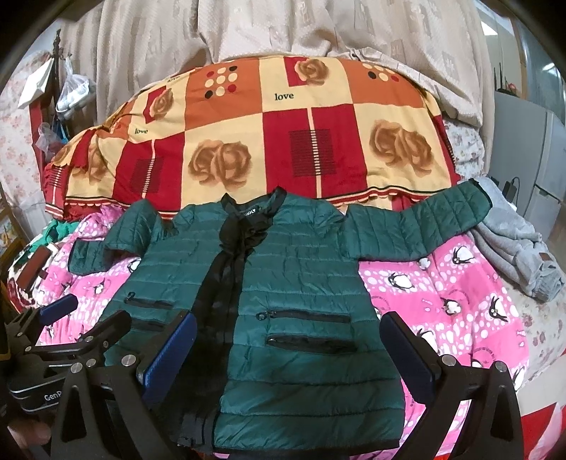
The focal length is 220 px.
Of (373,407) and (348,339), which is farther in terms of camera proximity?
(348,339)

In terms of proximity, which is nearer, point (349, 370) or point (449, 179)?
point (349, 370)

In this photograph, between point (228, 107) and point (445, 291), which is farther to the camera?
point (228, 107)

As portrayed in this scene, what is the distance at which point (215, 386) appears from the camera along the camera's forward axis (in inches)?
8.25

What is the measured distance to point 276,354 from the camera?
248 mm

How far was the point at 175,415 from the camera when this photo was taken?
16.8cm

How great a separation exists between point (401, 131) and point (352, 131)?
0.149 metres

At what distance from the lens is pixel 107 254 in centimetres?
40.5

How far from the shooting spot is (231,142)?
1.881 feet

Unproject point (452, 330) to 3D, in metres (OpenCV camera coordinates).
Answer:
(0.289, 0.137, 0.277)

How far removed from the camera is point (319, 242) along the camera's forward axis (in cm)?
46.1

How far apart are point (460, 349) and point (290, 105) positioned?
71.0 centimetres

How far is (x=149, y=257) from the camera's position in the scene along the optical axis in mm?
414

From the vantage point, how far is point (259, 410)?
186 millimetres

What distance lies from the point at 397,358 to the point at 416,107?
0.715 meters

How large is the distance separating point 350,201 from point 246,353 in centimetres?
46.4

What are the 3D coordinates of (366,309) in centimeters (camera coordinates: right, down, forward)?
(12.0, 8.7, 30.0)
